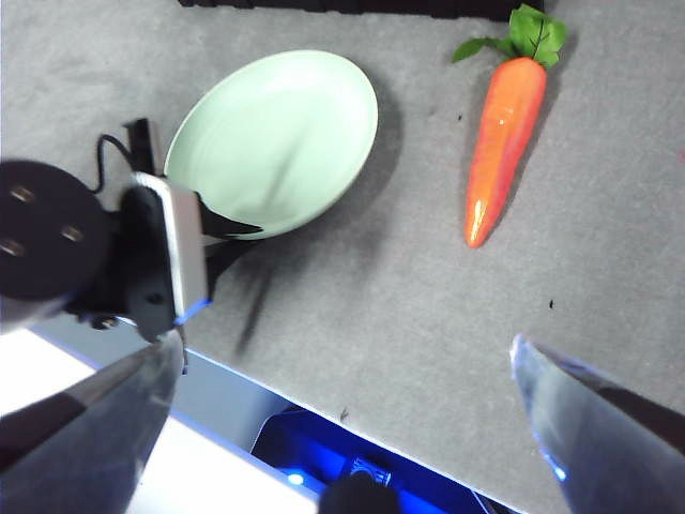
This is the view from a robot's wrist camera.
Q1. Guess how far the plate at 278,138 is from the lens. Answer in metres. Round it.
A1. 0.44 m.

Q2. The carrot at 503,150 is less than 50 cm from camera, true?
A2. Yep.

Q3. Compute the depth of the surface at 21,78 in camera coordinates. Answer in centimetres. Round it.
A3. 62 cm.

